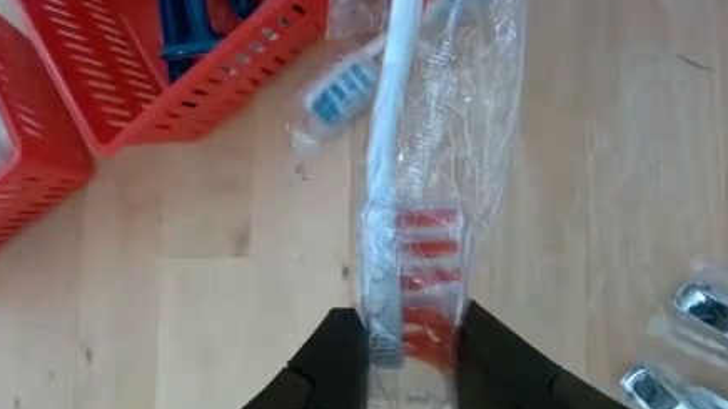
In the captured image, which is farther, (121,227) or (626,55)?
(121,227)

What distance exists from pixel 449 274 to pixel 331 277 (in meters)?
0.136

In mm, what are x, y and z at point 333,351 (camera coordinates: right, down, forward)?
(-5, 22, 81)

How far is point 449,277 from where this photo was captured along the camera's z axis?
0.330 feet

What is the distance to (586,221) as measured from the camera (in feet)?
0.678

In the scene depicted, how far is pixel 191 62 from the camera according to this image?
9.93 inches

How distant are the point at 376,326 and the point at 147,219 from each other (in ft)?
0.655

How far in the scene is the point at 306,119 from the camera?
244 millimetres

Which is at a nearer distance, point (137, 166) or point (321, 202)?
point (321, 202)

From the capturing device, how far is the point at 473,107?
104 mm

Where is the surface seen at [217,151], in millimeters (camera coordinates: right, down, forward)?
(-69, -25, 254)

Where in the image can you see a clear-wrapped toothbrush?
[398, 171]

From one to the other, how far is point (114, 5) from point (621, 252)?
0.862ft

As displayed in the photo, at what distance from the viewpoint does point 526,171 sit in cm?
21.5

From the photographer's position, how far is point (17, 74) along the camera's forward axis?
24.9 centimetres

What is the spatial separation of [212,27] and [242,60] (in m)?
0.053

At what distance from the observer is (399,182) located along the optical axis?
0.101 meters
